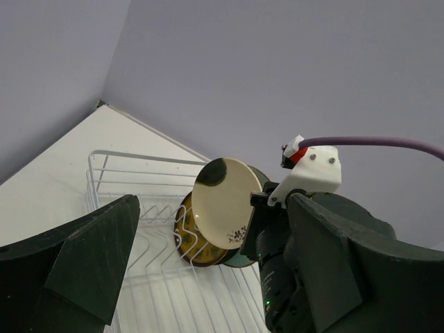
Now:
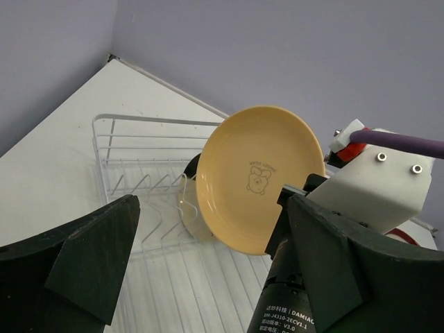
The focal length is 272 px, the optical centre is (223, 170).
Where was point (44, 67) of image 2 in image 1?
[45, 109]
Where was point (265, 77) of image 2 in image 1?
[240, 124]
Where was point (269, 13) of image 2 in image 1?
[243, 72]
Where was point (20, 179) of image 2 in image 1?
[13, 209]
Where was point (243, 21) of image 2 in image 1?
[221, 78]
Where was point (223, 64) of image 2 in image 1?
[203, 112]
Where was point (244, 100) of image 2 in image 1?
[221, 143]
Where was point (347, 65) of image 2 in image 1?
[309, 115]
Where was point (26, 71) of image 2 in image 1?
[29, 112]
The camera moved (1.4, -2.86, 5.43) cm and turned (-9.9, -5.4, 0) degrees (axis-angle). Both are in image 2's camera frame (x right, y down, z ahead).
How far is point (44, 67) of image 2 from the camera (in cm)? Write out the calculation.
Match in image 1: (45, 109)
Lens distortion: small
Without the rotation = (45, 109) rotated by (9.9, 5.4, 0) degrees = (71, 62)
Parallax in x = 71 - 44 = 27 px
Pixels from centre = 71 - 223 = -152 px
Depth = (focal length · move right - pixels from centre · move ahead) / parallax = (272 · 1.4 - (-152) · 5.43) / 27 = (380.8 - (-825.36)) / 27 = 1206.16 / 27 = 44.7 cm
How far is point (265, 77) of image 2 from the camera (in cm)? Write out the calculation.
Match in image 1: (240, 124)
Lens distortion: small
Without the rotation = (240, 124) rotated by (9.9, 5.4, 0) degrees = (267, 73)
Parallax in y = 73 - 77 = -4 px, too small to triangulate
Depth by eye ≈ 66.6 cm
